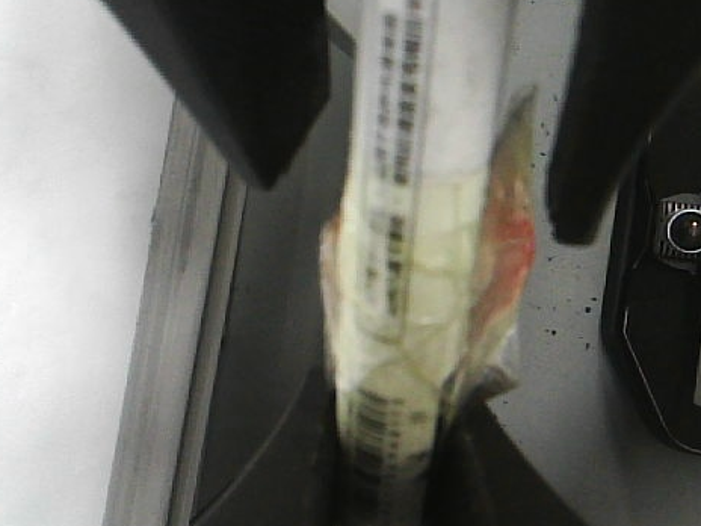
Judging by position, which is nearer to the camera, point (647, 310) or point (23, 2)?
point (23, 2)

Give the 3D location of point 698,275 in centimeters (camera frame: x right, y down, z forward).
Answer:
(38.7, 1.4, 81.5)

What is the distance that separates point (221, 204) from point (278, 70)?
0.164m

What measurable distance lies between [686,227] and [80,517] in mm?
723

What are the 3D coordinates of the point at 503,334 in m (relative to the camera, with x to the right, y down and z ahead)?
(0.022, 0.010, 0.106)

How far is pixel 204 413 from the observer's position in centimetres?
27.0

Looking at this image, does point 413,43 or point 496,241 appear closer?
point 413,43

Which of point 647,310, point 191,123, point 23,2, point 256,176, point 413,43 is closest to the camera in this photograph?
point 413,43

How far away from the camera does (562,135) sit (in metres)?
0.070

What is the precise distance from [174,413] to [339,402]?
0.167 m

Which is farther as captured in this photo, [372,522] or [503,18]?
[372,522]

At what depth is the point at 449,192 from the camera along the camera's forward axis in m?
0.076

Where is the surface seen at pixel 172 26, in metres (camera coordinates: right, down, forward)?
(-0.017, -0.023, 0.072)

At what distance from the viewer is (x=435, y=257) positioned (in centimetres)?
7.9

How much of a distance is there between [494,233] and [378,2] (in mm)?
40

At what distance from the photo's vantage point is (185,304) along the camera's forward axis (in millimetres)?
246

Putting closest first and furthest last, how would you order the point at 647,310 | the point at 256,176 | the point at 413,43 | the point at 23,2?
the point at 413,43
the point at 256,176
the point at 23,2
the point at 647,310

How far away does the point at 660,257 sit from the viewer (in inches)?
32.95

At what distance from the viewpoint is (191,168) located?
0.781 feet

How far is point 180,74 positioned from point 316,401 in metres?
0.046

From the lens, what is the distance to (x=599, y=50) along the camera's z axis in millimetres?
59

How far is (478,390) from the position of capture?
0.104 metres
